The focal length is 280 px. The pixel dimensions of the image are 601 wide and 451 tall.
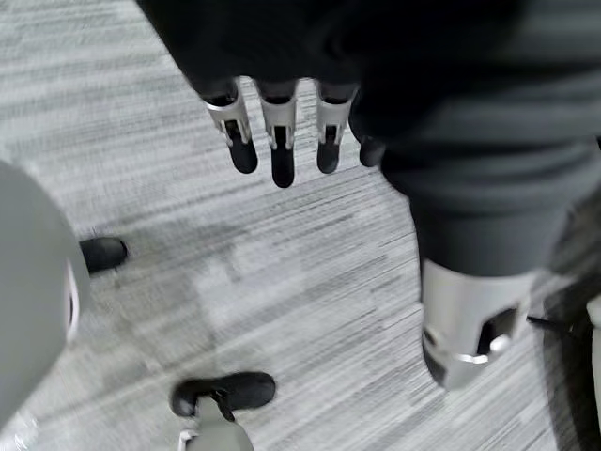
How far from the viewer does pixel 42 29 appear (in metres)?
0.47

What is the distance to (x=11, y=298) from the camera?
16.3 cm

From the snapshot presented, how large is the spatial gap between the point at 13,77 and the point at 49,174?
17.3 centimetres

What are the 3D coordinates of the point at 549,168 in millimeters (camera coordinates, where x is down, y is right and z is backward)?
(-11, 40, -47)

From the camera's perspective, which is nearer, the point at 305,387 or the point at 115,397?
the point at 115,397

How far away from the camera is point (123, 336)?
46.9 centimetres

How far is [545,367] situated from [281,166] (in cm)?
102.0

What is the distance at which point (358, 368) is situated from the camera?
1.991ft

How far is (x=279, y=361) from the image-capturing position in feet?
1.81

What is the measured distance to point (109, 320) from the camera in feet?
1.52

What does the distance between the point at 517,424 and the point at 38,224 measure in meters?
1.05

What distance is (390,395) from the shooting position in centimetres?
62.6

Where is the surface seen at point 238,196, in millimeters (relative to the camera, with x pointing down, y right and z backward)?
(-72, -138, -551)

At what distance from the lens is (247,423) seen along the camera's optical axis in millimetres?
520

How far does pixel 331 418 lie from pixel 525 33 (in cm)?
67.3

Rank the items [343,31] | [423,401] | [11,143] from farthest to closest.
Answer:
[423,401], [11,143], [343,31]

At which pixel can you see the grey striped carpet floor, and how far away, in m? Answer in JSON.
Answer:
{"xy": [310, 291], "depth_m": 0.585}

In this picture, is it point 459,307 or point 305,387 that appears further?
point 305,387
